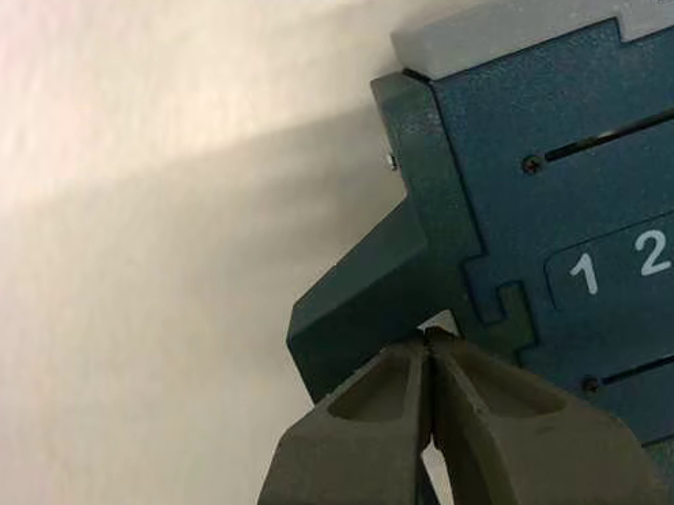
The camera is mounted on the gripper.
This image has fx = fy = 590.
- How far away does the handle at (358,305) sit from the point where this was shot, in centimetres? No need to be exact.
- 13 centimetres
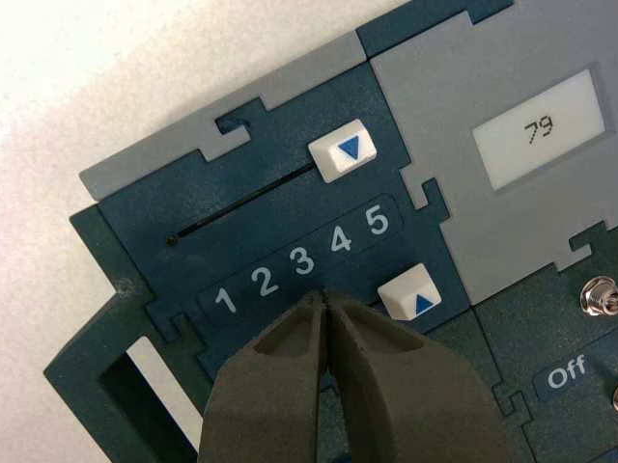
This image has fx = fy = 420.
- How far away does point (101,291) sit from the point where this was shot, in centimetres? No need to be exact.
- 15 centimetres
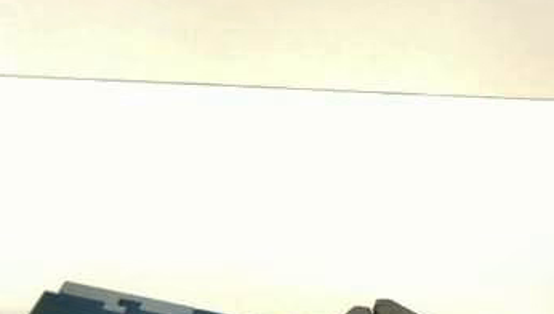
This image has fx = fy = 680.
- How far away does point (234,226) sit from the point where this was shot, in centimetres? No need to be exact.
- 60 centimetres
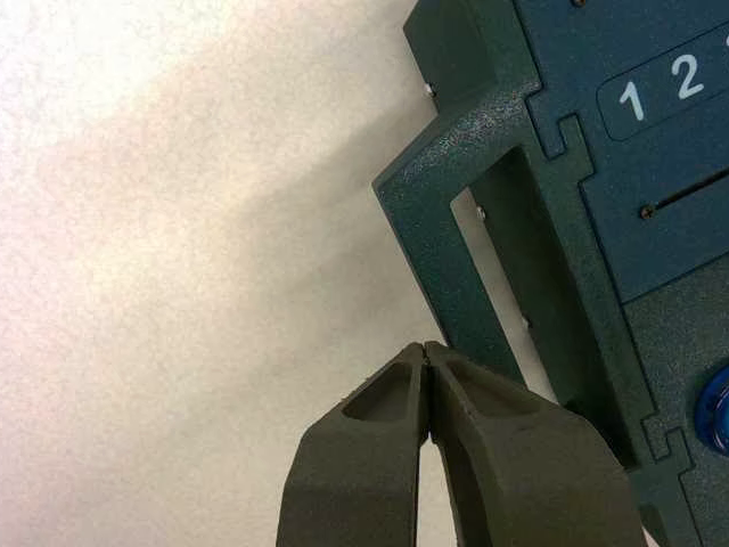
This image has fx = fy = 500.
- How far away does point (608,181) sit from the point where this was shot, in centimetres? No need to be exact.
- 13 centimetres
